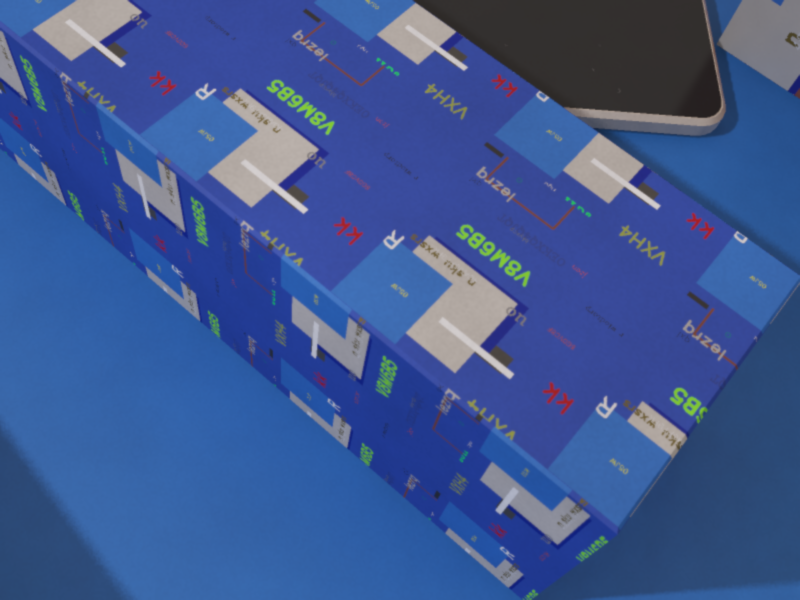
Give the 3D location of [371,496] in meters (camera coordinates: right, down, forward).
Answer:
(-0.007, 0.050, 0.240)

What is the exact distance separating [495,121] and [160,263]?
0.10 m

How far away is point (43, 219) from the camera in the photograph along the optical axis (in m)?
0.27

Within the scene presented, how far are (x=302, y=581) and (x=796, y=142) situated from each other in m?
0.21

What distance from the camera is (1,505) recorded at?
229 millimetres

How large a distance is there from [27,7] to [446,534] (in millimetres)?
158

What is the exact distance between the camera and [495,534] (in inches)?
8.38

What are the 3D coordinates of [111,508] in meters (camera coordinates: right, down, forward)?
(-0.071, 0.051, 0.232)

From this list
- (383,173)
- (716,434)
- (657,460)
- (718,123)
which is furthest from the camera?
(718,123)

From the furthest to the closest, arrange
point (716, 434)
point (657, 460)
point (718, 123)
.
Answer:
1. point (718, 123)
2. point (716, 434)
3. point (657, 460)

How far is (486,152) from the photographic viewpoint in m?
0.20

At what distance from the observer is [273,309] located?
211 mm

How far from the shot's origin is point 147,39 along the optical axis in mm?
208

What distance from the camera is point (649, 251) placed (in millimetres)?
197

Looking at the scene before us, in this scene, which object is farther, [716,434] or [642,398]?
[716,434]

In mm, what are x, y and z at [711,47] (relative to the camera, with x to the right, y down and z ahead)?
(104, -84, 315)

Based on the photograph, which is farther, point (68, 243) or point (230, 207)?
point (68, 243)

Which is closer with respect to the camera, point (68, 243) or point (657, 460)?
point (657, 460)

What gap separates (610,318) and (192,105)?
0.10m

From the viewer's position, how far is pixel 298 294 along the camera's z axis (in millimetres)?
194

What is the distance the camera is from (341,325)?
19.0cm

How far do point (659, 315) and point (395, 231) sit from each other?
5.6cm

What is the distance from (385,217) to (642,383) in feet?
0.20
